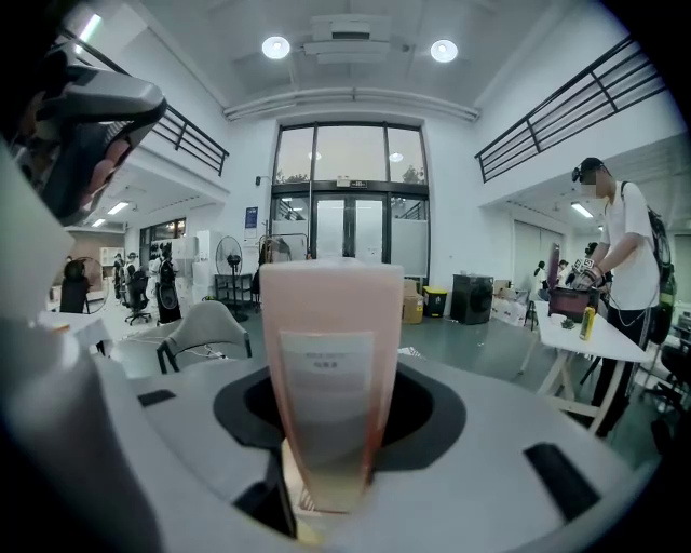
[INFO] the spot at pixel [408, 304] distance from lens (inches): 93.0
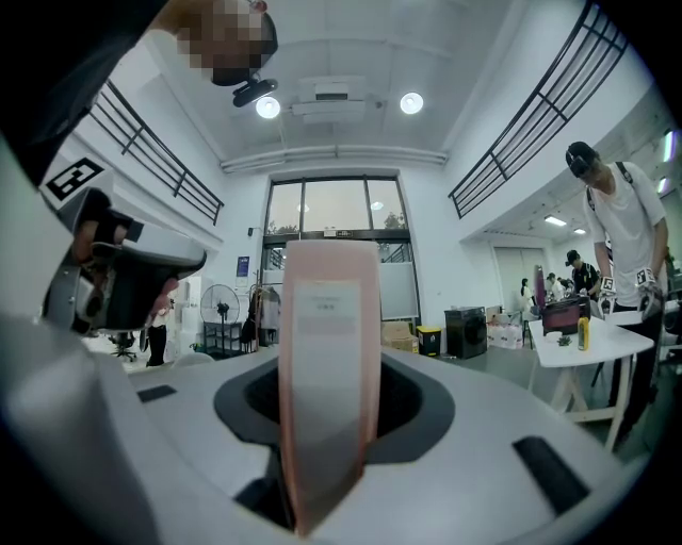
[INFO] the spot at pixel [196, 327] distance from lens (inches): 89.2
